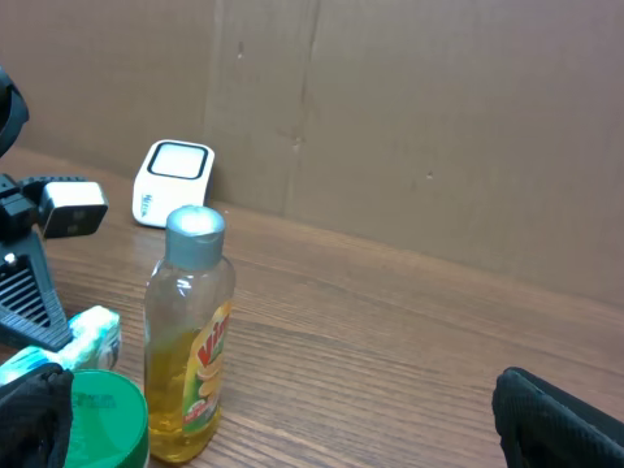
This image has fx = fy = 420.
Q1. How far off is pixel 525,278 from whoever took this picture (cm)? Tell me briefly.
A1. About 61.4 centimetres.

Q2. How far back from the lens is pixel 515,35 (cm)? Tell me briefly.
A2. 50.6 centimetres, roughly.

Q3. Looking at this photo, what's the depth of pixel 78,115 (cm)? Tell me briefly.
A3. 68.2 centimetres.

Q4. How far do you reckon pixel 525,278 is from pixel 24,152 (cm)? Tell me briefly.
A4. 84.0 centimetres or so.

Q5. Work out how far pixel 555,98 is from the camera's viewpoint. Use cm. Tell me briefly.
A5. I'd say 52.2 centimetres.

